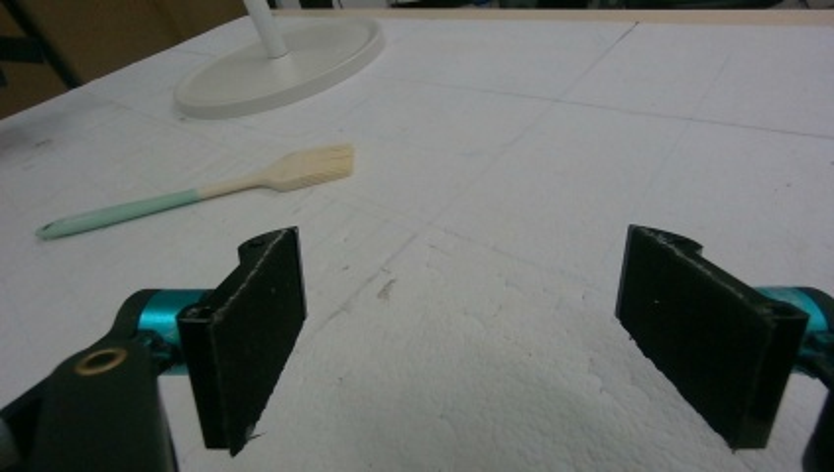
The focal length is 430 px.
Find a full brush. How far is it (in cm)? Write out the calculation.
Position in the image: (207, 193)
Edge pixels: (35, 232), (353, 157)
Apparent size = √((353 - 35)² + (232 - 157)²) = 327 px
True size ≈ 20.0 cm
Distance = focal length · true size / apparent size = 430 · 20.0 / 327 = 26.3 cm
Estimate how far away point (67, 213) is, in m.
0.28
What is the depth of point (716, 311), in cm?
7.0
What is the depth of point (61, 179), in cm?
33.1
